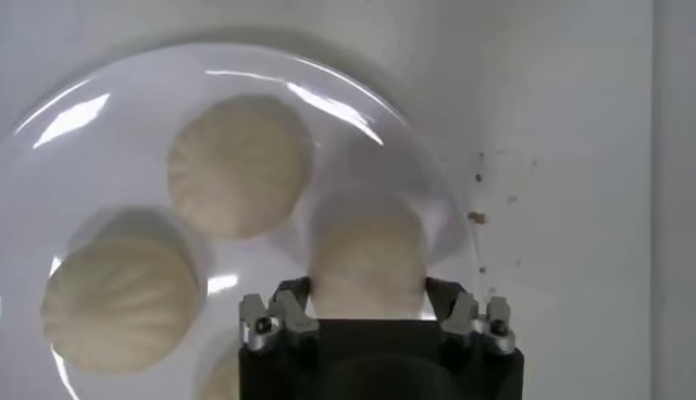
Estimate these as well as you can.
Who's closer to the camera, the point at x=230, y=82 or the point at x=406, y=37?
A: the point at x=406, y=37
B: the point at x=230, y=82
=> B
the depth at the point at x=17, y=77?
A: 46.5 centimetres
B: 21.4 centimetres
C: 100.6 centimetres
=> B
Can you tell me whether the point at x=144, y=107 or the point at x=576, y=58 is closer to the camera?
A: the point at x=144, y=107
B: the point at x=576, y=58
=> A
